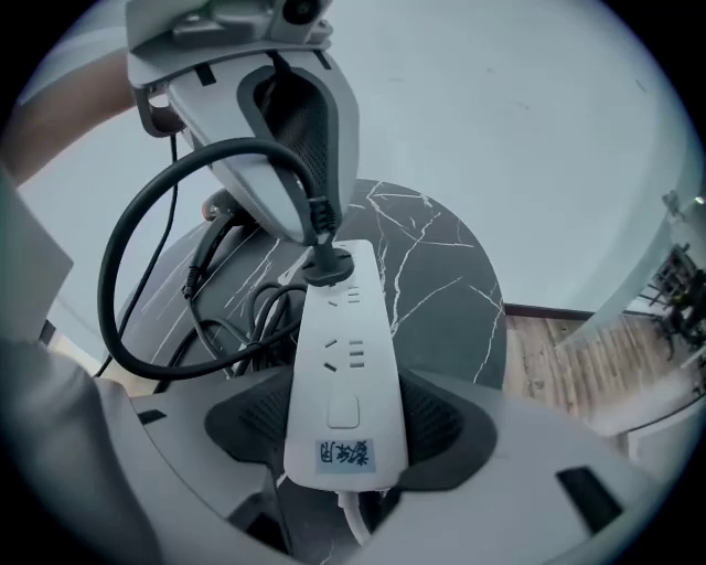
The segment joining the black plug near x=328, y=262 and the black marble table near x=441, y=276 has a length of 11.6cm.
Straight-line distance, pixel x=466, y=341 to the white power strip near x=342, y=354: 9.6cm.
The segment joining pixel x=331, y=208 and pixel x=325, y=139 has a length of 3.6cm.
